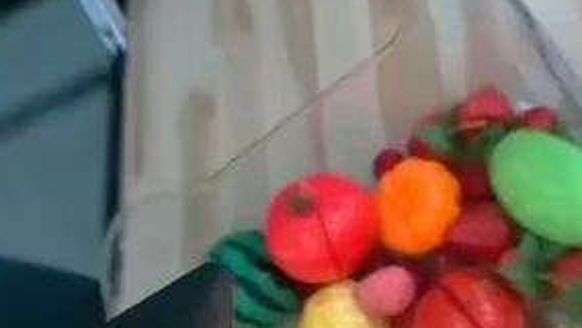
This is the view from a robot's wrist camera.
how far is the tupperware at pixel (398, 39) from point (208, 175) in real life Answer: 17cm
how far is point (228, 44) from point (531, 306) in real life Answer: 31cm
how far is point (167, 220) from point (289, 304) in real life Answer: 16cm
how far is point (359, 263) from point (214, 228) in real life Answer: 15cm
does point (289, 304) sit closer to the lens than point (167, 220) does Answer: yep
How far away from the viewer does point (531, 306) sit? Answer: 30cm
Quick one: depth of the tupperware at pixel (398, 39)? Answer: 43cm
